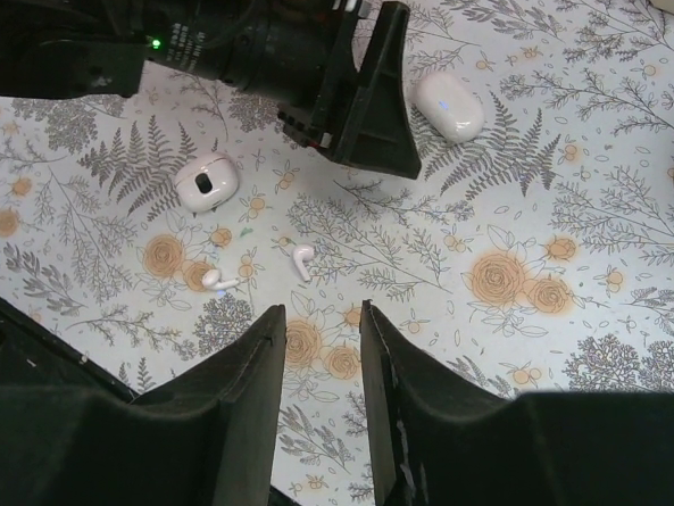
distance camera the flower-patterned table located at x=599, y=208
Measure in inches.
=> about 14.2in
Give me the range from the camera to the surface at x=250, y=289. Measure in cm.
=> about 38.7cm
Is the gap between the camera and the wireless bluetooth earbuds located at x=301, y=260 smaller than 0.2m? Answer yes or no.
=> no
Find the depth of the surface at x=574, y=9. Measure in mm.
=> about 393mm
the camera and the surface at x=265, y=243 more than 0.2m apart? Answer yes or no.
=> yes
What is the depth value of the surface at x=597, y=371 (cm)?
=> about 34.0cm
